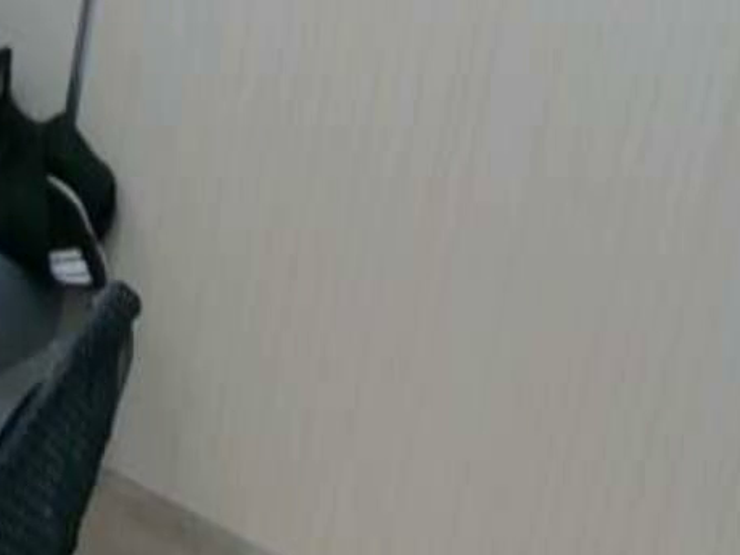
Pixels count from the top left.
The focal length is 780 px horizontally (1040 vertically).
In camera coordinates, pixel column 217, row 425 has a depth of 1.26 m.
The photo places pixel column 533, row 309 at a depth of 1.11 m.
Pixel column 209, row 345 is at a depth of 1.26 m.
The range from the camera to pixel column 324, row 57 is 1.18 m.
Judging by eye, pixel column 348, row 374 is 1.19 m from the camera.
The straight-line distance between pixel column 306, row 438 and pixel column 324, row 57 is 0.43 m.
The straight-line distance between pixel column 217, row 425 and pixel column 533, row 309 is 0.51 m.
